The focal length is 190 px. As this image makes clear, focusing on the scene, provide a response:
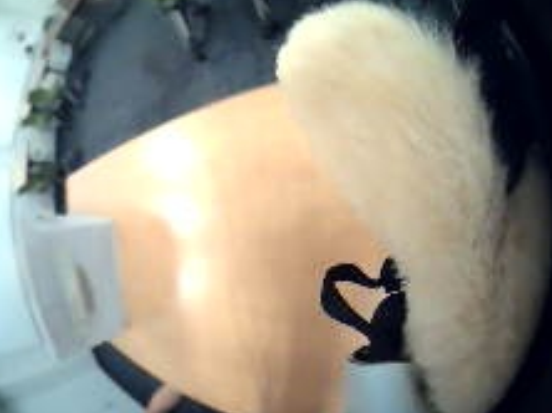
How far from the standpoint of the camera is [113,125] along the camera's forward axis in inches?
49.46

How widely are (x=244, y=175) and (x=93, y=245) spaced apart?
0.28m

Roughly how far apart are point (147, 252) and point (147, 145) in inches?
6.61

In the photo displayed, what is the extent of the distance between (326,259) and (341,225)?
0.113ft

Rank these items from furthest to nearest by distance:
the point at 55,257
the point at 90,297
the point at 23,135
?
the point at 23,135, the point at 90,297, the point at 55,257

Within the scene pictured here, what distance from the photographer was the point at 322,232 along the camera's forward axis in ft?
0.62

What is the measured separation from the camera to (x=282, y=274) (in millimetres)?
199

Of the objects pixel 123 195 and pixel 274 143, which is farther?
pixel 123 195

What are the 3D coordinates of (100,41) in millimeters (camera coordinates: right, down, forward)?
(-2142, -2403, 1283)

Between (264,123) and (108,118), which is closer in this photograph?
(264,123)

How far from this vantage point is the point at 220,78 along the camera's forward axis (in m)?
1.02

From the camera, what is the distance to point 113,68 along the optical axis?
4.045 ft

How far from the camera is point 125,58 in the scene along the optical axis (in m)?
1.19

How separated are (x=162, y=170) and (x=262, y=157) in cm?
14.0

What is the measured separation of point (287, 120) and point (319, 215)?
9.3 centimetres

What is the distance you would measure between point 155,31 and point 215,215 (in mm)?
2078

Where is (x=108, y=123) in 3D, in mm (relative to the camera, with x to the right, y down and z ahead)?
(-1566, -839, 1270)

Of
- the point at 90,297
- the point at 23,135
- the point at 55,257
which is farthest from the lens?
the point at 23,135

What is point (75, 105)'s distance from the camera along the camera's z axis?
1.42 metres

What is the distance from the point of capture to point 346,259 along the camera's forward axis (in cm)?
18.4

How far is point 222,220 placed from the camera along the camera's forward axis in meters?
0.21

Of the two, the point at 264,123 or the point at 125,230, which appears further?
the point at 125,230

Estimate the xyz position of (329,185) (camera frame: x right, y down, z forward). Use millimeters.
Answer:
(49, -18, 183)
